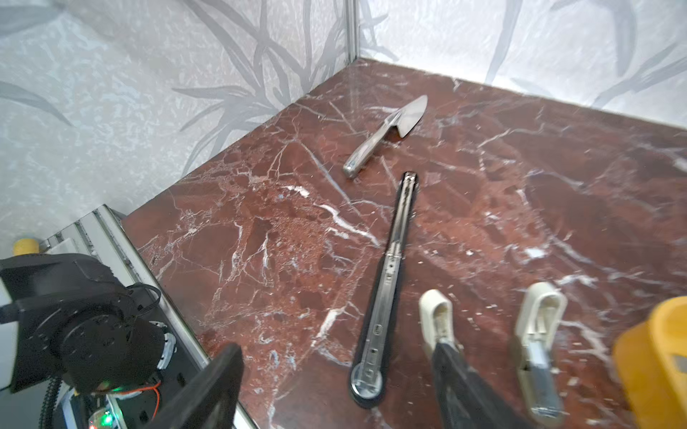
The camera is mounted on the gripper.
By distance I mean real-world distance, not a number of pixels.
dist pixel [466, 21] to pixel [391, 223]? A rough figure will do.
Roughly 51 cm
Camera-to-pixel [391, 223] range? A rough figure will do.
Roughly 33 cm
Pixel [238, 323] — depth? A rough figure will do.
Roughly 29 cm
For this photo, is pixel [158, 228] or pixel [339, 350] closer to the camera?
Pixel [339, 350]
